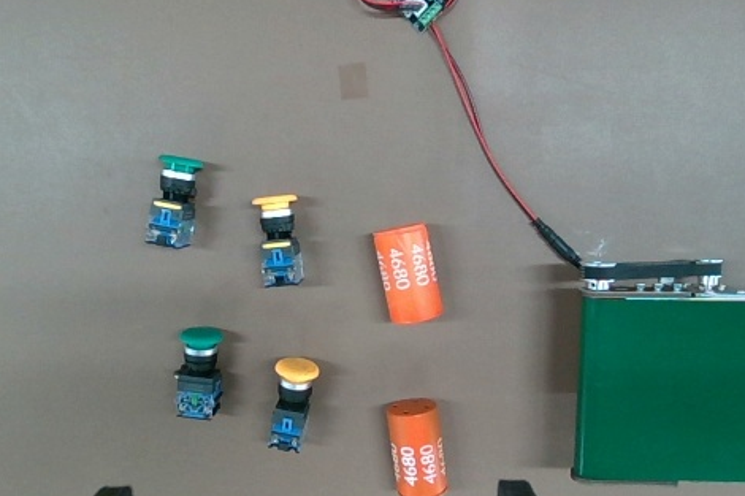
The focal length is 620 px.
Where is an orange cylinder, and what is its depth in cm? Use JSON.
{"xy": [414, 423], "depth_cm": 52.4}
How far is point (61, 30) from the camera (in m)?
0.539
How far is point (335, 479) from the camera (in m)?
0.580
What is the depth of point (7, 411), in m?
0.587
